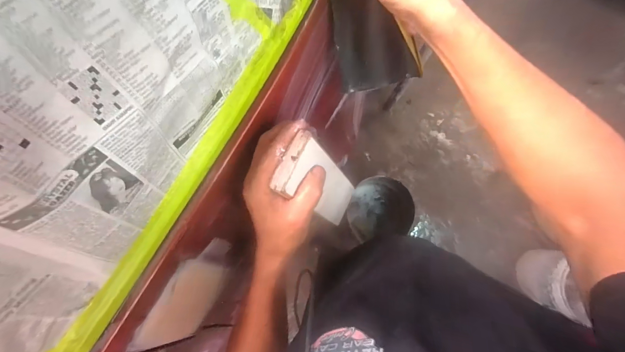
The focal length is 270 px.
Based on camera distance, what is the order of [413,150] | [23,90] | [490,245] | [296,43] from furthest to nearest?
1. [413,150]
2. [490,245]
3. [296,43]
4. [23,90]

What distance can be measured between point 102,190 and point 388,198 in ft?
3.87

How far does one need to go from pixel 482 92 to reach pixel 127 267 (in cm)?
37.1

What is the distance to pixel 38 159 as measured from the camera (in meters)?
0.16

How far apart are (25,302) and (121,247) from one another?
0.215ft

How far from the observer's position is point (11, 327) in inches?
7.84

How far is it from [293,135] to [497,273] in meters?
1.38

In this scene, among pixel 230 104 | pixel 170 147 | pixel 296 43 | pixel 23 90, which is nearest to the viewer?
pixel 23 90

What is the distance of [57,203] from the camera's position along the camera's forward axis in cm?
17.4

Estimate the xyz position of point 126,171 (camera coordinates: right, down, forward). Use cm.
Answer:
(-13.9, -0.3, 20.5)

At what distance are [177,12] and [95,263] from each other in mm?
217

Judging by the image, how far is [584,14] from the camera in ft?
4.60

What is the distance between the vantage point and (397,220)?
1.22m

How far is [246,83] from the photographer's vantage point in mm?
286

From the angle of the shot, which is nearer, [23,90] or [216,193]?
[23,90]

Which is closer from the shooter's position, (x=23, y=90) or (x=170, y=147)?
(x=23, y=90)

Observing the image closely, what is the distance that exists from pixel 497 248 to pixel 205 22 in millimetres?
1438

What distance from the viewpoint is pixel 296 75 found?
1.063 feet

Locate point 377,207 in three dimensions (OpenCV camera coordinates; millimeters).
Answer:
(303, 151, 1283)

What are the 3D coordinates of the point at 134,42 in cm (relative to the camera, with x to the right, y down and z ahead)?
(-11.5, -8.6, 17.8)

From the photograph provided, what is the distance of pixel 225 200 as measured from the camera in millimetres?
316

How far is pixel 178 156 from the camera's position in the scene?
255 millimetres

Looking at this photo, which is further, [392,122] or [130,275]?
[392,122]
